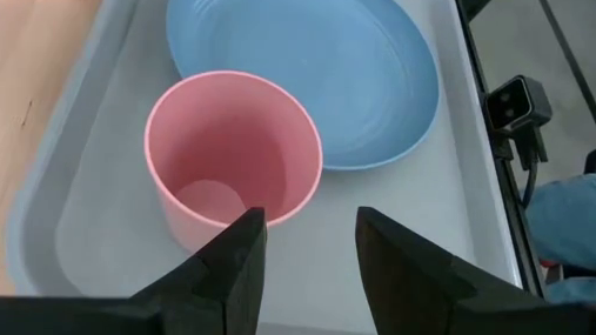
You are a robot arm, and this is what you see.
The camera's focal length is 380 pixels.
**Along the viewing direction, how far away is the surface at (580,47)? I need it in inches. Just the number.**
88.4

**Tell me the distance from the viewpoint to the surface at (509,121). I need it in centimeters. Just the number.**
38.2

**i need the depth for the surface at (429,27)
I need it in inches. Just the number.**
18.6

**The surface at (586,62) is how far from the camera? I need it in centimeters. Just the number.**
219.1

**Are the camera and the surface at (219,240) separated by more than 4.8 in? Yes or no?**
no

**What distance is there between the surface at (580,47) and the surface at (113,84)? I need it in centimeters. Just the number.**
269.3

